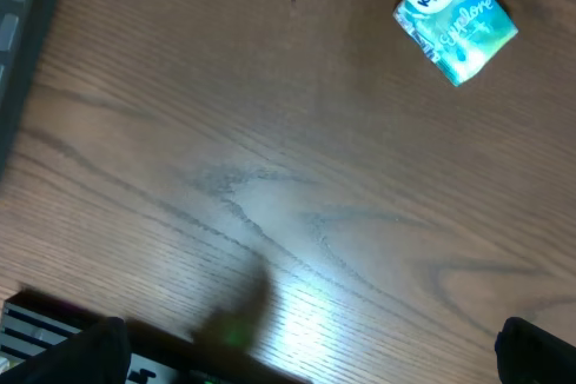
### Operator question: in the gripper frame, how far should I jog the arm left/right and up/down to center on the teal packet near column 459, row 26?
10.7 cm to the right; 6.8 cm up.

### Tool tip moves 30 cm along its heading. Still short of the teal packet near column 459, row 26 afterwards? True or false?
False.

